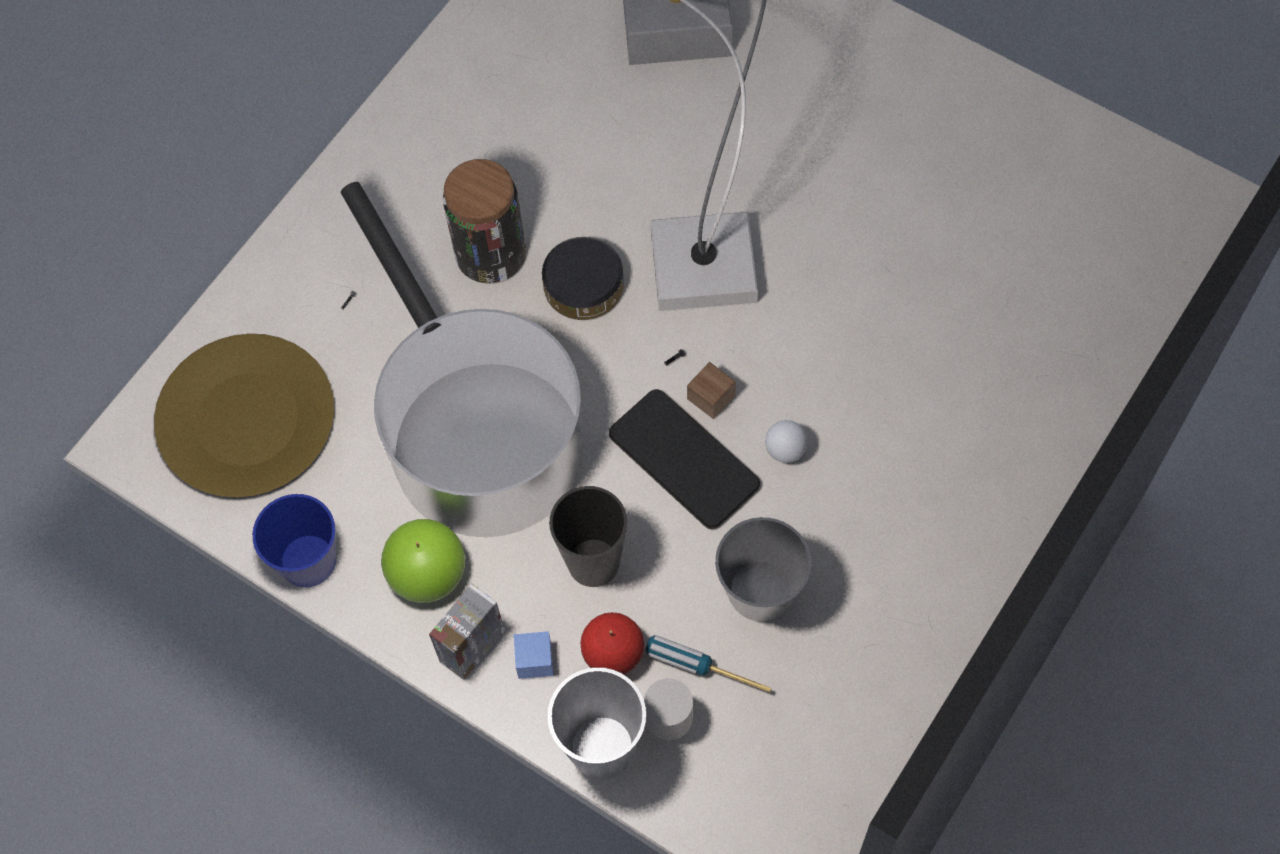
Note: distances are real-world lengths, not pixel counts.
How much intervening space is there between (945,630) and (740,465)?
26.1 centimetres

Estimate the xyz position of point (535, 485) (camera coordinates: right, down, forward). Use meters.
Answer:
(-0.100, 0.056, 1.870)

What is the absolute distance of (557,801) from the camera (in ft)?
8.779

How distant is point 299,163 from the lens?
10.216 feet

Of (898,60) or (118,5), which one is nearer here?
(898,60)

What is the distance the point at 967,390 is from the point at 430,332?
1.807ft

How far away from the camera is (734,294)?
79.93 inches

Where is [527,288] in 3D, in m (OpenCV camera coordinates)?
(-0.119, -0.146, 2.067)

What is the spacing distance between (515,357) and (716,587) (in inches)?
12.47

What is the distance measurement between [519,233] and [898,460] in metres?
0.453

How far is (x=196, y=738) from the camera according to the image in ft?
8.942

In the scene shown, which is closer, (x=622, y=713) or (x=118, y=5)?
(x=622, y=713)

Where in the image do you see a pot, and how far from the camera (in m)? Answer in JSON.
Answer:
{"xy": [473, 407], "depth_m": 2.006}

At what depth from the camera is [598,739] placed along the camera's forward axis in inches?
73.13

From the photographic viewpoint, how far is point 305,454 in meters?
1.977

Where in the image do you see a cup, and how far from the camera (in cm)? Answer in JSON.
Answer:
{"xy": [597, 721], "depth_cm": 186.5}

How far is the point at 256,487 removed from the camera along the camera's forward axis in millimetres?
1962

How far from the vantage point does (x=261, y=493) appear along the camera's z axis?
195.7cm

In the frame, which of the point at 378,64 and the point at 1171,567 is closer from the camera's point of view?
the point at 1171,567
